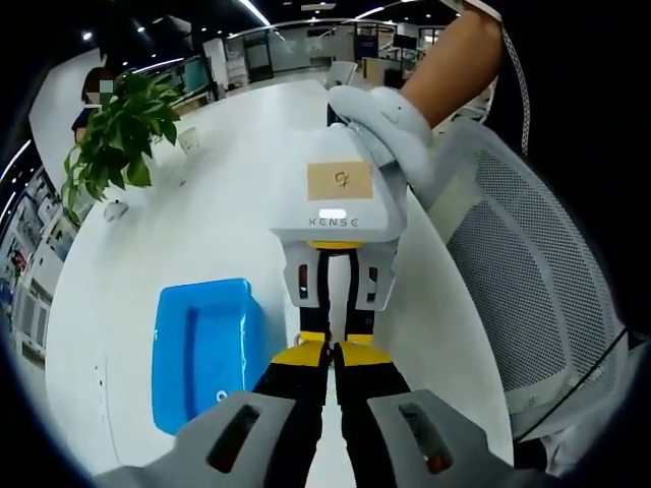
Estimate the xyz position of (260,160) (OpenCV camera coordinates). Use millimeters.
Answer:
(-155, -192, 443)

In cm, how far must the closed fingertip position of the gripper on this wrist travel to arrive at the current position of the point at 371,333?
5.2

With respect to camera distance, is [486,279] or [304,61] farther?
[304,61]

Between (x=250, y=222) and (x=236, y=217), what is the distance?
0.109ft

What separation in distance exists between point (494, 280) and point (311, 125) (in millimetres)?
579

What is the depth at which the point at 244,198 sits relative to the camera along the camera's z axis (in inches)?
14.14

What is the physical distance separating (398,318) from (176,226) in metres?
0.403

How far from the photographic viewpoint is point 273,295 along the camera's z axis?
0.244 m

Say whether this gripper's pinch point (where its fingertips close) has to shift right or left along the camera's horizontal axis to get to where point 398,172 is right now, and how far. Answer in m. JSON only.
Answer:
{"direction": "right", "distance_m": 0.030}

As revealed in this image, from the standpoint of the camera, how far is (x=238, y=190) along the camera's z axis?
376mm

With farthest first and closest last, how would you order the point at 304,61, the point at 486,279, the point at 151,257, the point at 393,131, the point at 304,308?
the point at 304,61, the point at 151,257, the point at 486,279, the point at 304,308, the point at 393,131

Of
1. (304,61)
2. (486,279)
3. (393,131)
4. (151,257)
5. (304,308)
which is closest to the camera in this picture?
(393,131)

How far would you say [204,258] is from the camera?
0.928ft

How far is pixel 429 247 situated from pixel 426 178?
0.214 meters

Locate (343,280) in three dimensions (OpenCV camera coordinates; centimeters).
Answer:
(1.7, 4.2, 25.1)

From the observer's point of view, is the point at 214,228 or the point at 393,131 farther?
the point at 214,228

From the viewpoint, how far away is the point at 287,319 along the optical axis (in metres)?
0.225

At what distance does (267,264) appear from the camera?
0.889ft

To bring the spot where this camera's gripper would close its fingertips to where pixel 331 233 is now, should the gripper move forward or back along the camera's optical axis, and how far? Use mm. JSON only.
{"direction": "back", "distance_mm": 32}

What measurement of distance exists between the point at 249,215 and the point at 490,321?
402mm

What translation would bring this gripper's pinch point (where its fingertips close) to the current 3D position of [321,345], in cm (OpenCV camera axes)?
(-0.8, -0.1, -0.2)

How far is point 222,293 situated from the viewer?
205mm

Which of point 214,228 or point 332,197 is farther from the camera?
point 214,228

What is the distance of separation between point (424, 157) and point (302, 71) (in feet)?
21.603

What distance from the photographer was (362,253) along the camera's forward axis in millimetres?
147

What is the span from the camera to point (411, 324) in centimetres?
21.0

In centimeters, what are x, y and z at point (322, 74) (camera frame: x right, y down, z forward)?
(-14.7, -402.9, 390.6)
